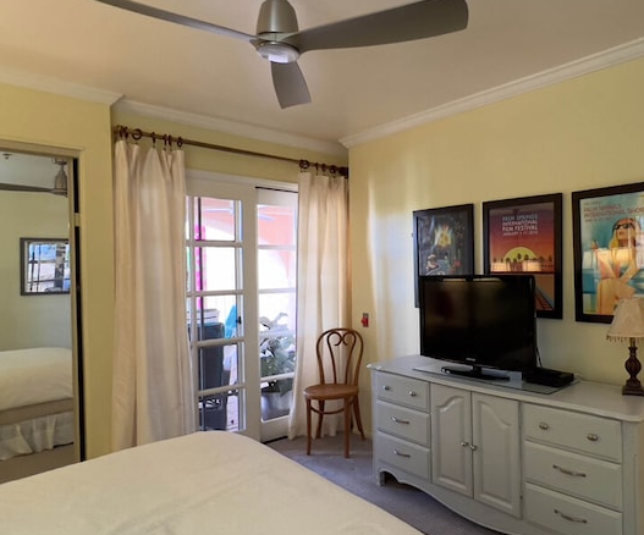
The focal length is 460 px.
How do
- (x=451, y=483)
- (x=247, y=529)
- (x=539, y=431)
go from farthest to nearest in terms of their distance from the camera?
(x=451, y=483)
(x=539, y=431)
(x=247, y=529)

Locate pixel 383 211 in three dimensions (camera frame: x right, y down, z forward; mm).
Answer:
(518, -466, 3885)

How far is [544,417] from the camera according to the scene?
2239 mm

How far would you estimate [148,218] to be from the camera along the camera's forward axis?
10.8 ft

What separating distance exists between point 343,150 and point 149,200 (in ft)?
6.16

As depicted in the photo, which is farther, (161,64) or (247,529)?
(161,64)

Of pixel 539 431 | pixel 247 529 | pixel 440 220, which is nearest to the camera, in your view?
pixel 247 529

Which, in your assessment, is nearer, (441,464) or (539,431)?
(539,431)

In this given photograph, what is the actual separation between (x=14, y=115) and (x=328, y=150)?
237 cm

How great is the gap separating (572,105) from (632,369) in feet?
4.99

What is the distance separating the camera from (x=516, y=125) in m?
2.93

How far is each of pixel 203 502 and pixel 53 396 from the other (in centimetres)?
203

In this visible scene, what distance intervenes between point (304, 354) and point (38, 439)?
6.42 ft

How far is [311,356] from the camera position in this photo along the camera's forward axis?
4041 mm

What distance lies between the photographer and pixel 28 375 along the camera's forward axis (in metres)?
3.01

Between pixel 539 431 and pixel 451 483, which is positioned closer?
pixel 539 431

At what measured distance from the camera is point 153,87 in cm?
300

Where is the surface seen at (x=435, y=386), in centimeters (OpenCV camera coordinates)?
(69, 72, 275)

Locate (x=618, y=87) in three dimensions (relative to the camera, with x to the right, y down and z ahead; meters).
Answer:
(1.61, -0.98, 2.46)

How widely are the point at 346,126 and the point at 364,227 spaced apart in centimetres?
86

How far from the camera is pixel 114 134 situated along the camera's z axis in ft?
10.5

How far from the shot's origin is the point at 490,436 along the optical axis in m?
2.47

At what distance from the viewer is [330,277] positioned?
4.14 m
